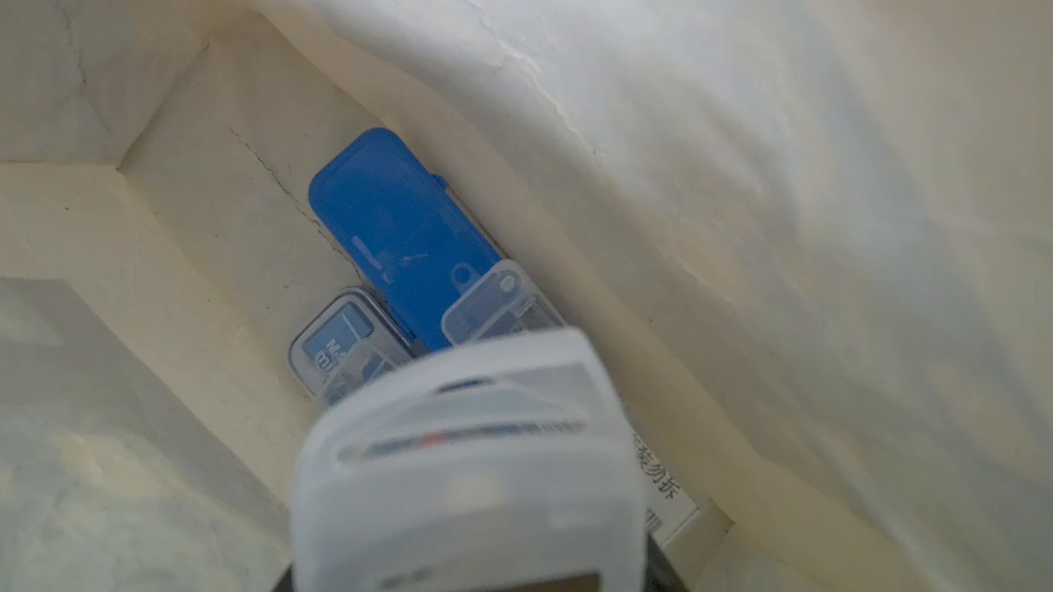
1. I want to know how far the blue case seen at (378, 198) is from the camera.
The camera is 22.9 cm from the blue case seen at (378, 198).
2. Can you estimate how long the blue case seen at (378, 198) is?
About 8.0 cm.
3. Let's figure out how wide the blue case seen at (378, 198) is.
I'd say 4.9 cm.
